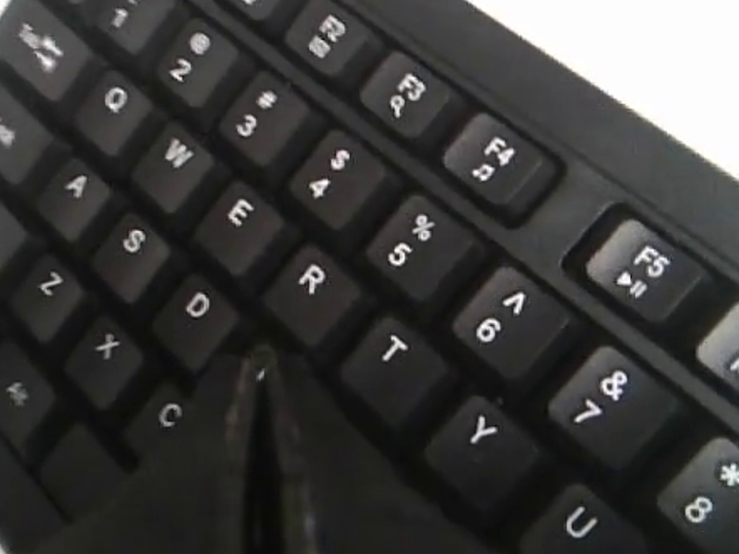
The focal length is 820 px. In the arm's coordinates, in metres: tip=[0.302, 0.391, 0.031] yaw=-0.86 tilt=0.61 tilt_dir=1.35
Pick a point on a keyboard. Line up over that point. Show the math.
Keyboard: pixel (229, 131)
Where the gripper would land: (316, 438)
Gap right in the picture ≈ -0.018 m
Gap up in the picture ≈ 0.058 m
Picture right, in the arm's axes = (cos(yaw), sin(yaw)) = (cos(-0.86), sin(-0.86)) = (0.652, -0.758)
Picture up, in the arm's axes = (-sin(yaw), cos(yaw)) = (0.758, 0.652)
Move = gap right × picture right + gap up × picture up = -0.018 × (0.652, -0.758) + 0.058 × (0.758, 0.652) = (0.032, 0.051) m
Goal = tip + move = (0.302, 0.391) + (0.032, 0.051) = (0.334, 0.442) m
Length of the move = √(0.032² + 0.051²) = 0.060 m
Lined up before moving (within 0.02 m)? 0.060 ≥ 0.02, so no
